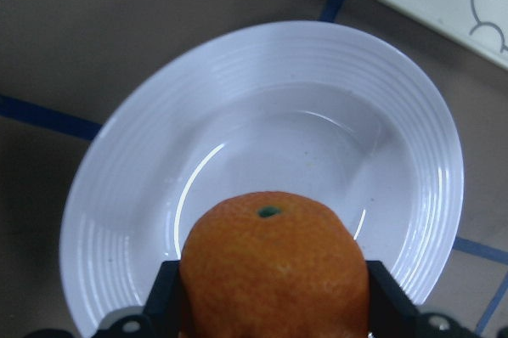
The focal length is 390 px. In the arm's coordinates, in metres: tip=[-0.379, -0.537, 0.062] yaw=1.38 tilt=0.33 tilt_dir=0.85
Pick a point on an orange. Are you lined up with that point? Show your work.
Orange: pixel (273, 267)
Spot straight below the gripper: (231, 216)
Error right in the image: about -0.012 m (as if seen from straight overhead; perspective puts the point's pixel right of the landing spot)
Error up in the image: about 0.029 m (as if seen from straight overhead; perspective puts the point's pixel below the landing spot)
Image right, in the arm's axes = (cos(yaw), sin(yaw)) = (cos(1.38), sin(1.38)) = (0.190, 0.982)
Image up, in the arm's axes = (-sin(yaw), cos(yaw)) = (-0.982, 0.190)
Move = error right * image right + error up * image up = -0.012 * (0.190, 0.982) + 0.029 * (-0.982, 0.190) = (-0.031, -0.006) m
Goal = tip + move = (-0.379, -0.537) + (-0.031, -0.006) = (-0.410, -0.543) m
Length of the move = sqrt((-0.031)^2 + (-0.006)^2) = 0.032 m
Lined up (within 0.02 m)? 0.032 >= 0.02, so no
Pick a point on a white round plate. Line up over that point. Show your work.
White round plate: pixel (314, 110)
Spot straight below the gripper: (231, 216)
Error right in the image: about 0.041 m
Error up in the image: about 0.059 m
Image right, in the arm's axes = (cos(yaw), sin(yaw)) = (cos(1.38), sin(1.38)) = (0.190, 0.982)
Image up, in the arm's axes = (-sin(yaw), cos(yaw)) = (-0.982, 0.190)
Move = error right * image right + error up * image up = 0.041 * (0.190, 0.982) + 0.059 * (-0.982, 0.190) = (-0.050, 0.051) m
Goal = tip + move = (-0.379, -0.537) + (-0.050, 0.051) = (-0.429, -0.486) m
Length of the move = sqrt((-0.050)^2 + 0.051^2) = 0.071 m
Lined up already (within 0.02 m)? 0.071 >= 0.02, so no
